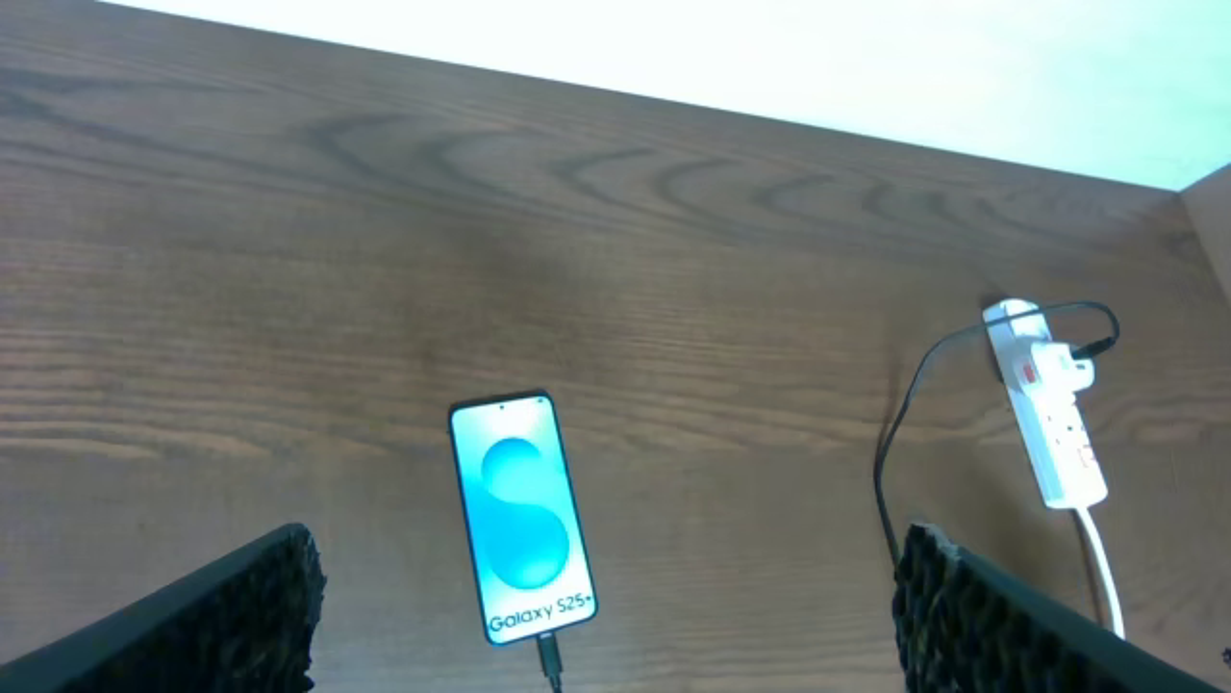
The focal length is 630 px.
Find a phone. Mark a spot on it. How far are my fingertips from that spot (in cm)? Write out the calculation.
Where the fingertips would meet: at (613, 568), depth: about 9.5 cm
Phone: at (524, 526), depth: about 42.3 cm
Ahead = object depth - fingertip depth = 42.3 - 9.5 = 32.8 cm
Right of the fingertips: about -6.4 cm
Down from the fingertips: about 8.8 cm
Straight-line distance = sqrt(ahead^2 + right^2 + down^2) = sqrt(32.8^2 + (-6.4)^2 + 8.8^2) = 34.6 cm
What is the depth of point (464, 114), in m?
0.546
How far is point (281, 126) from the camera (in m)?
0.488
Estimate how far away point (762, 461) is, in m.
0.508
